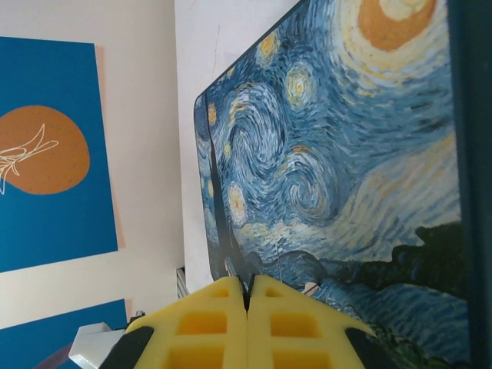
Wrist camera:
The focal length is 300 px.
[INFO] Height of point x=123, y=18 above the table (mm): 72
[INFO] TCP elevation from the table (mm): 101
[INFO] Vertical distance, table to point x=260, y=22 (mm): 0
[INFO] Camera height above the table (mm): 138
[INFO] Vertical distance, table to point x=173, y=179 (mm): 0
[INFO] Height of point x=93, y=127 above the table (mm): 143
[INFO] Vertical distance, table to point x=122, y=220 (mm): 110
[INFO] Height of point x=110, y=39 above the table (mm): 98
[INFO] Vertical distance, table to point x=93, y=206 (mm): 161
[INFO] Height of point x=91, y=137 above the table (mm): 149
